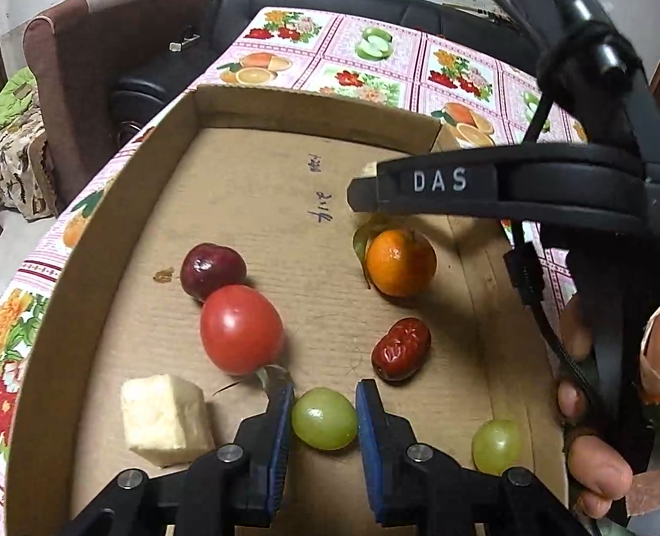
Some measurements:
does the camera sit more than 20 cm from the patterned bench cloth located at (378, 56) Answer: yep
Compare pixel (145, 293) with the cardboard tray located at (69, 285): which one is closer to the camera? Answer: cardboard tray located at (69, 285)
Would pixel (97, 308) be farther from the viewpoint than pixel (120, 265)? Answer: nope
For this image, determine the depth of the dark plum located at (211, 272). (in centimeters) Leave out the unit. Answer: 13.3
